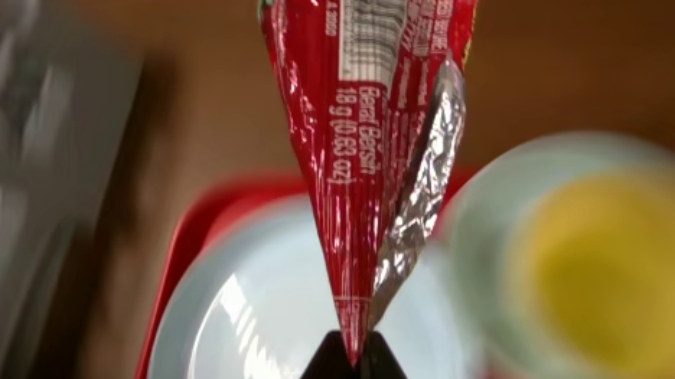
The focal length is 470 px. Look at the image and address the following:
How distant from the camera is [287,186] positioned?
0.304 metres

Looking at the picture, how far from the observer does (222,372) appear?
0.892ft

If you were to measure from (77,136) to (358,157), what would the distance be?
31.3 centimetres

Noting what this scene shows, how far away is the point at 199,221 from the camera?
0.311 m

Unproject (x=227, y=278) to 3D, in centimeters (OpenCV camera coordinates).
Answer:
(-6.8, 5.5, 29.2)

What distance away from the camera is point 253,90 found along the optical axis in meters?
0.353

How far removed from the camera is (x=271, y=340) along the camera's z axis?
27.1 centimetres

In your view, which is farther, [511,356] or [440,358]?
[440,358]

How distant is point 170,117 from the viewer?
367mm

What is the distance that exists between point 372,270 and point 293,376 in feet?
0.652

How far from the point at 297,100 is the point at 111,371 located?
27.4 centimetres

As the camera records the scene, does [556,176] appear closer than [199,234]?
Yes

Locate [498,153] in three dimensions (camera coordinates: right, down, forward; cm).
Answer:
(9.6, -2.2, 27.6)

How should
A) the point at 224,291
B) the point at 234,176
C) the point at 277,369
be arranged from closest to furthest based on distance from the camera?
the point at 277,369
the point at 224,291
the point at 234,176

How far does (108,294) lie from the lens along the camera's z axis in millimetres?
320

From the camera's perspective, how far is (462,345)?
238mm

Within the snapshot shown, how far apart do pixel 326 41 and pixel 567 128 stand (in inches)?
8.76
